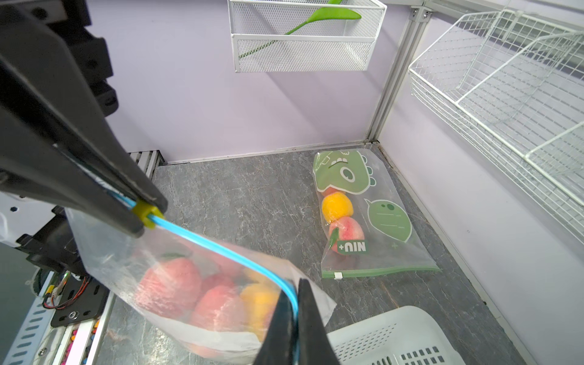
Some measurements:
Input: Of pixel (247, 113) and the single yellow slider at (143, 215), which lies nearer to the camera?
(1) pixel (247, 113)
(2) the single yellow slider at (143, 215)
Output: (2) the single yellow slider at (143, 215)
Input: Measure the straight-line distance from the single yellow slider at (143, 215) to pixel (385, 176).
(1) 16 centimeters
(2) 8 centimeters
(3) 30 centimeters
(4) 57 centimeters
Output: (4) 57 centimeters
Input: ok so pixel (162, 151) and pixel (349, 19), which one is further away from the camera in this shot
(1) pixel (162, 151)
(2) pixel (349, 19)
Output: (1) pixel (162, 151)
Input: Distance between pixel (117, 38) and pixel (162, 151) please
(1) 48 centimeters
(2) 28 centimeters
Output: (2) 28 centimeters
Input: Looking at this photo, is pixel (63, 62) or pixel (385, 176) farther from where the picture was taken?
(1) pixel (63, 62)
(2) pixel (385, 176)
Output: (2) pixel (385, 176)
